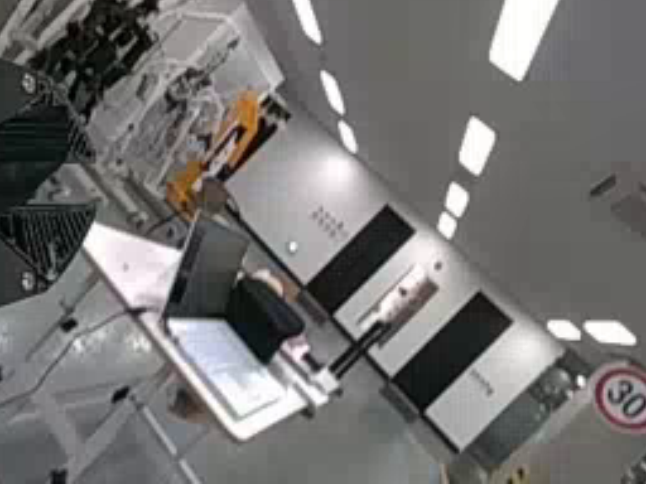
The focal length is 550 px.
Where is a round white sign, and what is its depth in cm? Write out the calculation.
Position in the image: (629, 402)
Opposite edges: (628, 366), (628, 432)
Span in pixels = 432 − 366 = 66 px
Actual span ≈ 45.7 cm
Depth = focal length × actual span / span in pixels = 550 × 45.7 / 66 = 380.8 cm
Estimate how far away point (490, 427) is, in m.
8.723
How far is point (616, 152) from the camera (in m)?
3.455
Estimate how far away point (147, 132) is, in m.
5.455
